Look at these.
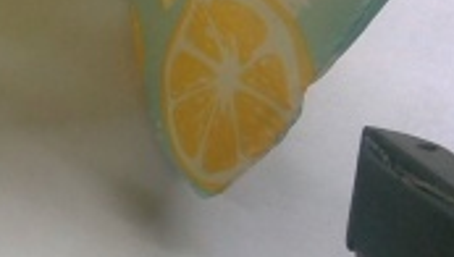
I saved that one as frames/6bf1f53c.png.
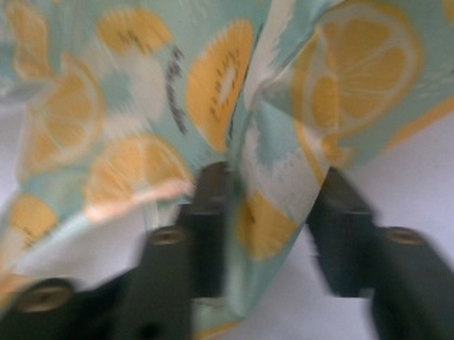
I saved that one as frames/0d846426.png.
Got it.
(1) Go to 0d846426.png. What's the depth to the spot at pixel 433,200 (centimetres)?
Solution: 15.3
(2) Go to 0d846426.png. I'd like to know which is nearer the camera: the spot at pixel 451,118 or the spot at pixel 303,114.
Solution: spot at pixel 303,114
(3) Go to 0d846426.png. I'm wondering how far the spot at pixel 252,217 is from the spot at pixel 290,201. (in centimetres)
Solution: 1.3
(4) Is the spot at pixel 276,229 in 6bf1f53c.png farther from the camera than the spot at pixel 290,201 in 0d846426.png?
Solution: yes
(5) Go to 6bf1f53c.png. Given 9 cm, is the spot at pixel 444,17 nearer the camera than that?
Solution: no
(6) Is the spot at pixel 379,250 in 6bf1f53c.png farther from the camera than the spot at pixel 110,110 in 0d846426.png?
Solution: no
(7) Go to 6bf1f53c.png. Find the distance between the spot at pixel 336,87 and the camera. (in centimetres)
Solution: 18.7
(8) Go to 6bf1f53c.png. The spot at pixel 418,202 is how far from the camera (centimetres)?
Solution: 8.8
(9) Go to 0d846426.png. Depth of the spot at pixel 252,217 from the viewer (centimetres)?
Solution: 9.1
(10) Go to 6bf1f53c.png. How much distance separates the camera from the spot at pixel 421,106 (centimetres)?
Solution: 19.0
